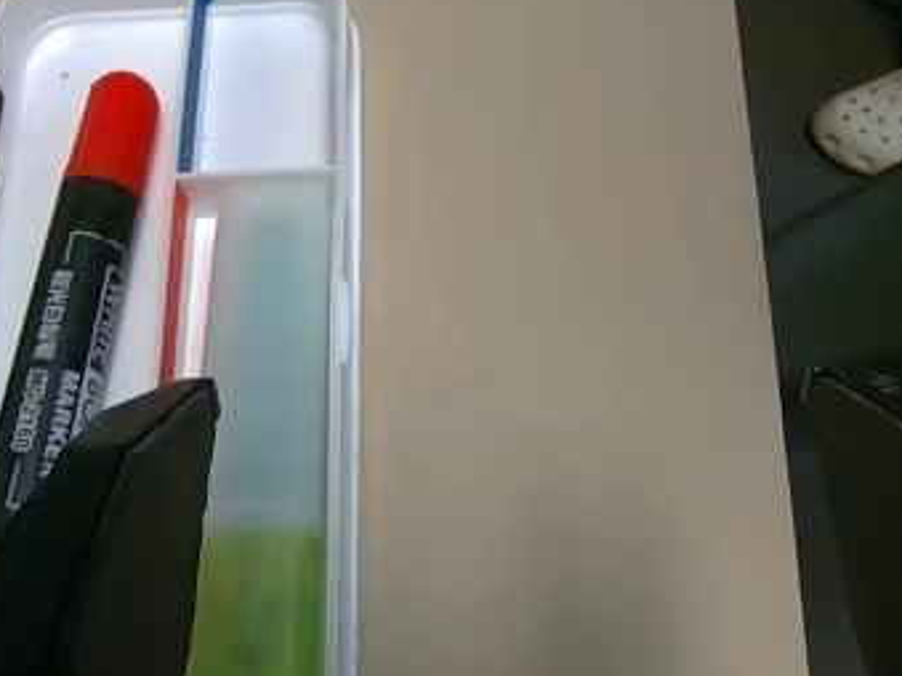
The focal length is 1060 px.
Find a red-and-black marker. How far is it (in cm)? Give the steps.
Location: (54, 387)
Endpoints: (28, 313), (116, 336)
Apparent size = √((116 − 28)² + (336 − 313)²) = 91 px
True size ≈ 1.8 cm
Distance from the camera = focal length × true size / apparent size = 1060 × 1.8 / 91 = 21.0 cm
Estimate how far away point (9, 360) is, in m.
0.223
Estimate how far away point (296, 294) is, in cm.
22.7
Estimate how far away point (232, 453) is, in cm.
21.1
